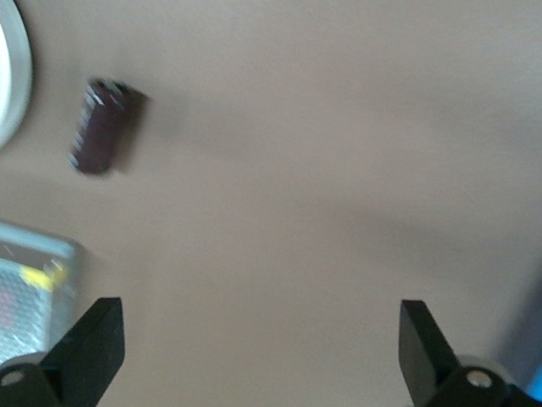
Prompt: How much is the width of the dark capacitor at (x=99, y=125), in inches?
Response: 1.0in

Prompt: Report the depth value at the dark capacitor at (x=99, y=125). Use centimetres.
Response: 30.4cm

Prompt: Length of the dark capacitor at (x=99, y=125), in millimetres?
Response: 65mm

